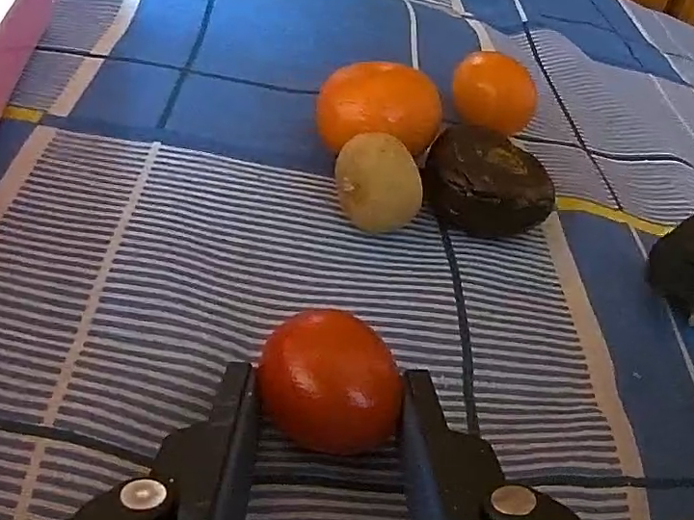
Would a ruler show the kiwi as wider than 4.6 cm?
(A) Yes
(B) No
B
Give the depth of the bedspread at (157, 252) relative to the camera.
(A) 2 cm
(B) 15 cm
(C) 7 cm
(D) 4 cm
B
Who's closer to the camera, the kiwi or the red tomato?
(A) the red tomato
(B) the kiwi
A
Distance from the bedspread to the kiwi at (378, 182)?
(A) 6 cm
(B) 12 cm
A
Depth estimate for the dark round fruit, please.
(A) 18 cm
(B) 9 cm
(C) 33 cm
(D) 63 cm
A
